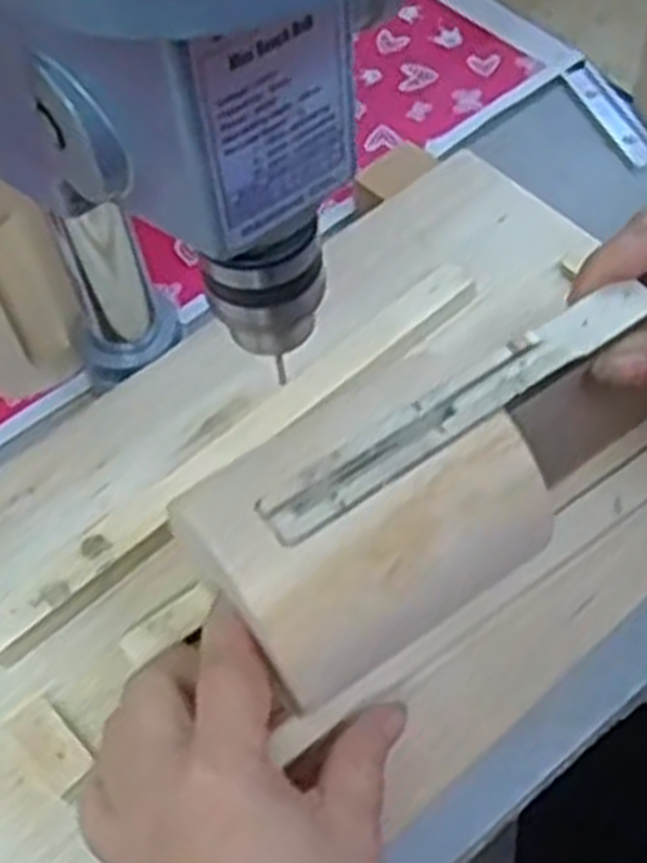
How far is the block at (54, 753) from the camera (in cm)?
37.0
